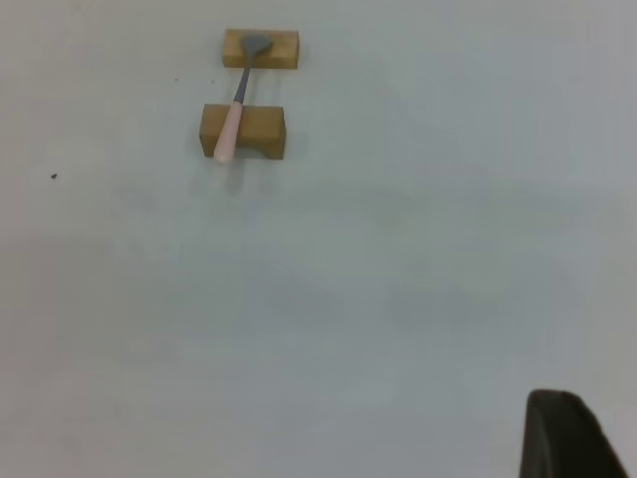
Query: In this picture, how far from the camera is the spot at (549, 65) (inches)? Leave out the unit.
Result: 24.2
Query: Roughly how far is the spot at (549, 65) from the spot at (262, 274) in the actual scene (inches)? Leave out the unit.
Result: 11.8
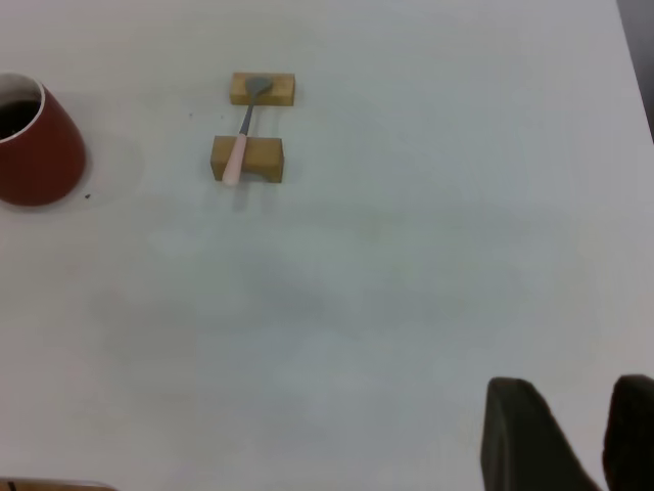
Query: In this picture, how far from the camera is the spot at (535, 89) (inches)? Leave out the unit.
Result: 24.6
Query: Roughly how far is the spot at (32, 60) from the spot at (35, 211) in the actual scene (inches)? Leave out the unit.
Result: 7.3
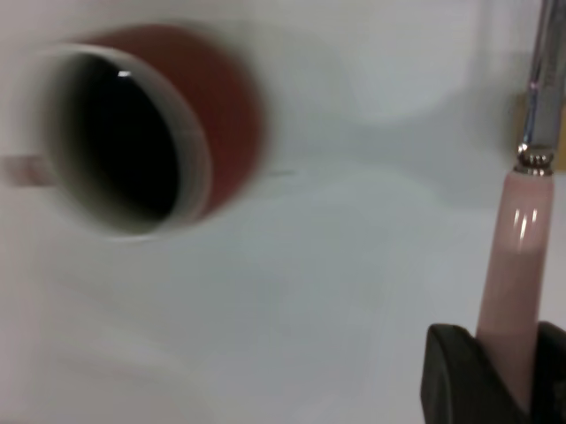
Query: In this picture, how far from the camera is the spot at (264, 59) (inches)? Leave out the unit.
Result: 11.1
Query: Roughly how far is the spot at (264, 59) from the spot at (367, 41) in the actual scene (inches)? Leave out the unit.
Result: 2.1
